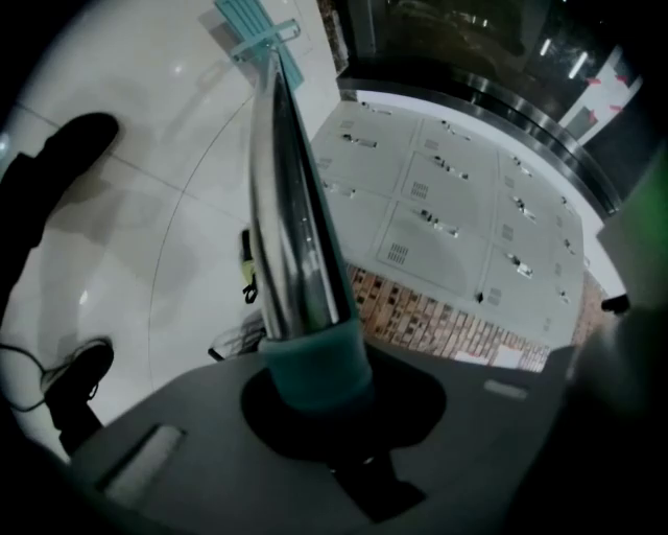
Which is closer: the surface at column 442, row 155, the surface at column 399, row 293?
The surface at column 442, row 155 is nearer the lens.
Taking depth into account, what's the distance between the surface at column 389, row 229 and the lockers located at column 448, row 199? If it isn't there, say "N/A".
Roughly 28.1 cm in a straight line.
